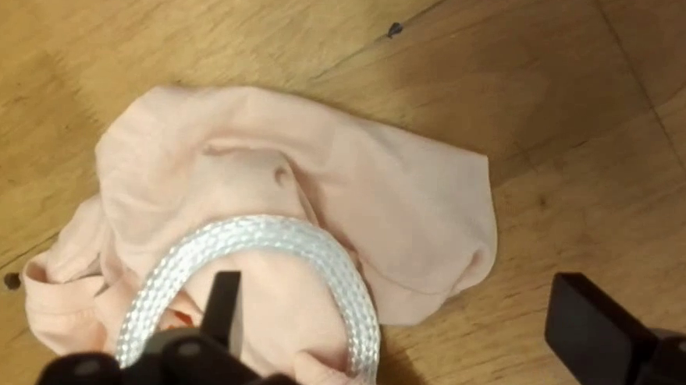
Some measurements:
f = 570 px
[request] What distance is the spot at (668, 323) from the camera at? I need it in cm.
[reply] 24.0
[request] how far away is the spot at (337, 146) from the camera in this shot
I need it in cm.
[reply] 22.8
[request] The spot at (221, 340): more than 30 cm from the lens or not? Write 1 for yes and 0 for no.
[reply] 0
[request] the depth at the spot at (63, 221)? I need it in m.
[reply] 0.267
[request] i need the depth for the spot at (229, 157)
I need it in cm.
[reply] 21.9
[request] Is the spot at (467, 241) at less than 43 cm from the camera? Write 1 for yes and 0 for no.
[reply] 1
